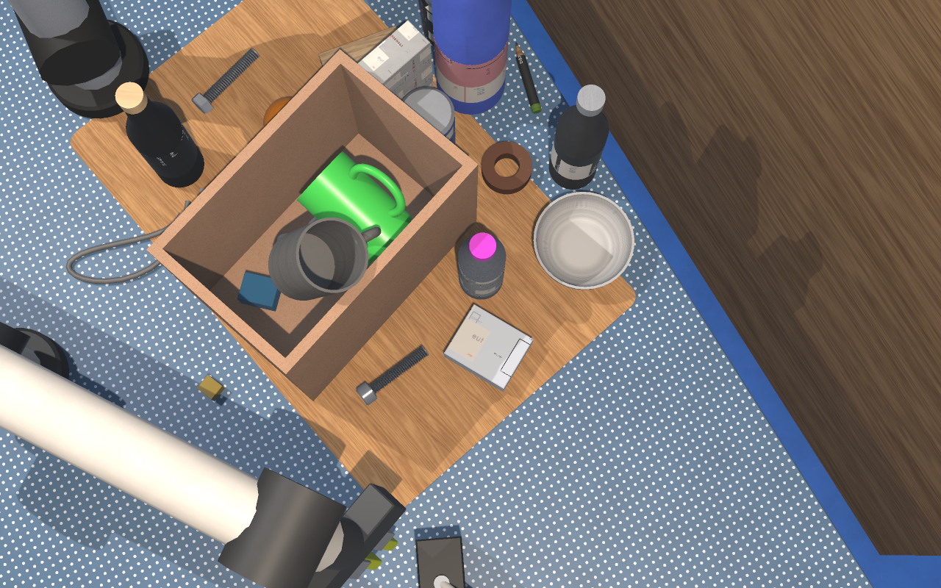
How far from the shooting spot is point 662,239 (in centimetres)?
216.8

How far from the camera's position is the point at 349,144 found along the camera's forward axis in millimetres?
1484

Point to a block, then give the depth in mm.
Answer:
(259, 292), 1414 mm

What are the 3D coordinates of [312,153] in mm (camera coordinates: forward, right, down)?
(1401, -189, -167)

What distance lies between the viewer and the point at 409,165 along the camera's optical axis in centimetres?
143.1

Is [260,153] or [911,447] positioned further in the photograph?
[911,447]

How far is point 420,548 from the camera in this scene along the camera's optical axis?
4.307 feet

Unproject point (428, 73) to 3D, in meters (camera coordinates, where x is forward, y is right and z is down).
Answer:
(1.413, -0.050, -0.265)

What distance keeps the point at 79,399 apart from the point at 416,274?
475 millimetres

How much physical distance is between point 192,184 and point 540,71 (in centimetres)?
46.5

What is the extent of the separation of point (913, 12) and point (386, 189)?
649 mm

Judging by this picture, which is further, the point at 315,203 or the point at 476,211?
the point at 476,211

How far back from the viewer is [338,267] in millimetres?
1295

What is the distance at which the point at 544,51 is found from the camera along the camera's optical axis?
2.248m

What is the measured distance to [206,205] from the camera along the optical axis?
1.247 m

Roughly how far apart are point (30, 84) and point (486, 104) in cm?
58.6

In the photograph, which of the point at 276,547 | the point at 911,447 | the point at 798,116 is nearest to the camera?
the point at 276,547

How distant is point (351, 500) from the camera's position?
1393 mm
